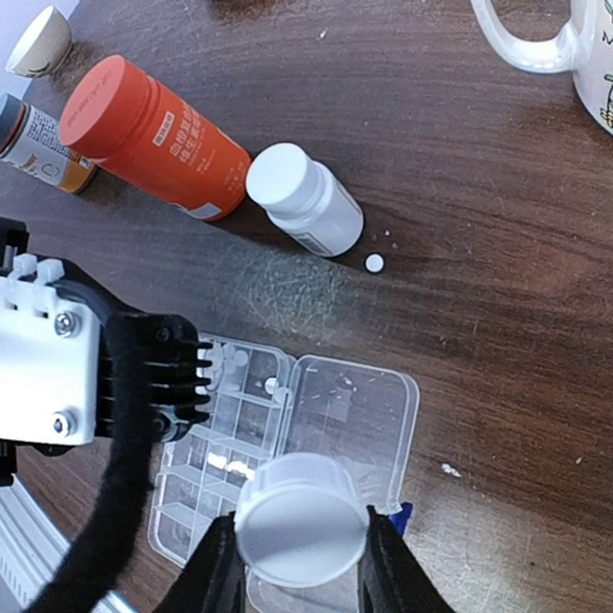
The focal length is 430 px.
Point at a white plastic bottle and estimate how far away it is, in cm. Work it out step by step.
Position in the image: (304, 198)
Endpoints: (279, 227), (333, 173)
Size in the image = sqrt((333 - 279)**2 + (227 - 173)**2) = 76 px
Real size ~ 3.2 cm
Distance = focal length * real size / size in the image = 430 * 3.2 / 76 = 18.1 cm
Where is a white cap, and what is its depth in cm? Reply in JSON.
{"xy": [302, 517], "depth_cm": 8.0}
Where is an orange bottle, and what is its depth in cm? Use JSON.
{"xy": [125, 121], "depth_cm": 17.4}
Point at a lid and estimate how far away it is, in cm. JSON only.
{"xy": [105, 105], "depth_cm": 16.5}
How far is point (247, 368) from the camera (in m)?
0.225
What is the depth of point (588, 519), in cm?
13.1
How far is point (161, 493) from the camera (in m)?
0.232
